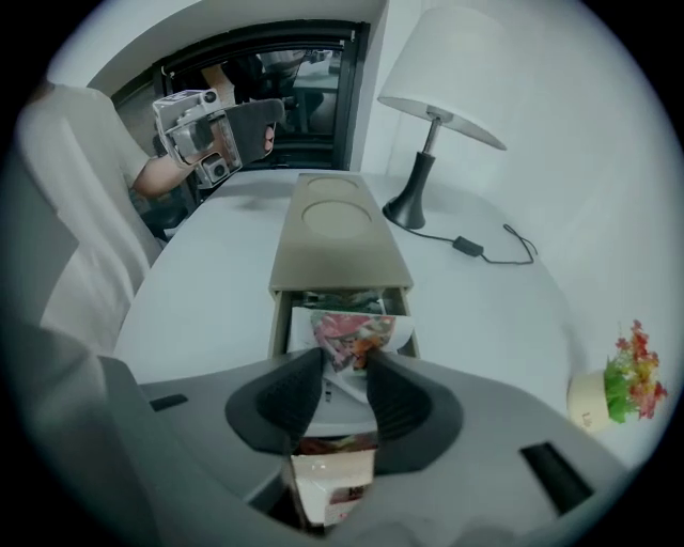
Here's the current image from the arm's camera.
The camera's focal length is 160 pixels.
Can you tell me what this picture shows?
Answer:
A gripper reaches toward printed packets in and around the open drawer of a beige box on a white table, with a lamp, a small potted plant and a person in a white shirt holding a device nearby.
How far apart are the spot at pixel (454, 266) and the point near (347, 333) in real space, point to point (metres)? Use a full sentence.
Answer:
The distance from the spot at pixel (454, 266) to the point near (347, 333) is 0.240 m.
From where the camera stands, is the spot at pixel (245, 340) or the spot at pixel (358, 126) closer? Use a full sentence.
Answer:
Measured from the camera, the closer of the spot at pixel (245, 340) and the spot at pixel (358, 126) is the spot at pixel (245, 340).
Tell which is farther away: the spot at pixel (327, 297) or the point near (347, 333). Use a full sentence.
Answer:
Between the point near (347, 333) and the spot at pixel (327, 297), the one that lies farther from the camera is the spot at pixel (327, 297).
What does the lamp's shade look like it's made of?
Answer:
It looks like white fabric.
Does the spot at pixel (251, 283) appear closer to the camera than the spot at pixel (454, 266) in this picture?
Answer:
Yep
